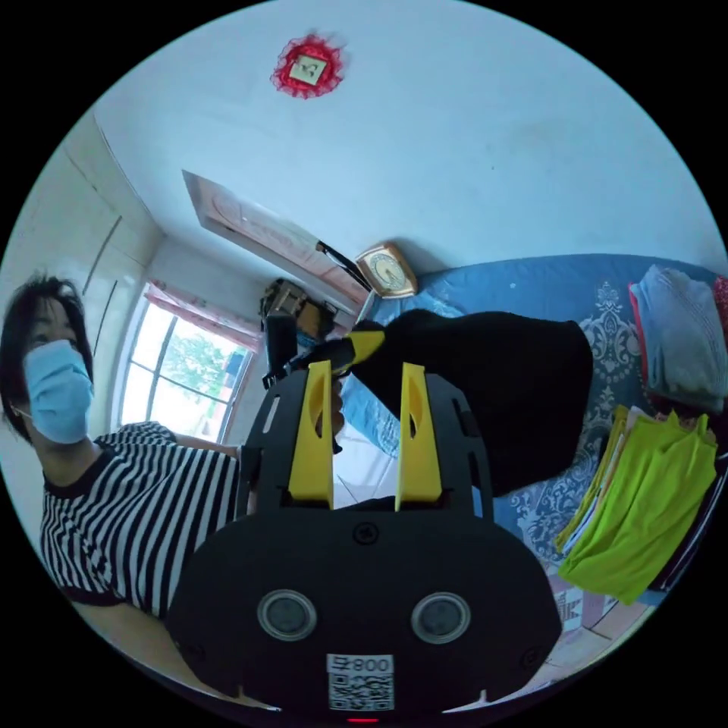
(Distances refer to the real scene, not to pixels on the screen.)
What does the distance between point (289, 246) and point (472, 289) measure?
1547mm

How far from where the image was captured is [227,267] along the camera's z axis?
2346mm

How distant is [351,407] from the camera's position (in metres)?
1.153

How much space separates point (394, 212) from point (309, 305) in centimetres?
187.6

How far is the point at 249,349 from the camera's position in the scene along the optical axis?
8.675 feet

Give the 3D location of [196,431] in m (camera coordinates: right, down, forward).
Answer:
(-2.609, 0.933, 2.560)

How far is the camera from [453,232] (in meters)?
0.722

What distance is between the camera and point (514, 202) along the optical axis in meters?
0.441

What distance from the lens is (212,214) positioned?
4.439ft

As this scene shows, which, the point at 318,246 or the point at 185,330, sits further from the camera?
the point at 185,330

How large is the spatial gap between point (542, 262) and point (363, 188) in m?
0.739

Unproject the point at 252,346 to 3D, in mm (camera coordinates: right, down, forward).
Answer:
(-1555, -315, 2629)

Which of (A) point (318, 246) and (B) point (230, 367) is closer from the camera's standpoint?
(A) point (318, 246)

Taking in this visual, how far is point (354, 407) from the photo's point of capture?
44.65 inches

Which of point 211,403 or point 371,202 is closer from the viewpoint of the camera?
point 371,202

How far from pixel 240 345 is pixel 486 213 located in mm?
2925

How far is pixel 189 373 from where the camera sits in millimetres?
2446

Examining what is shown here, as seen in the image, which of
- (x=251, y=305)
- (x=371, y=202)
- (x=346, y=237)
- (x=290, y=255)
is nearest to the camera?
(x=371, y=202)

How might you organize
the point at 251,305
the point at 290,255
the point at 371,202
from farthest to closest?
the point at 251,305
the point at 290,255
the point at 371,202

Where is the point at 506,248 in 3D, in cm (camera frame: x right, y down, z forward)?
(53.5, -46.9, 64.0)

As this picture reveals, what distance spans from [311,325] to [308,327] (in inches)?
1.65

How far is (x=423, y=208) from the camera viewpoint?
668 millimetres

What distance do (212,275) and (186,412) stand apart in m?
2.015
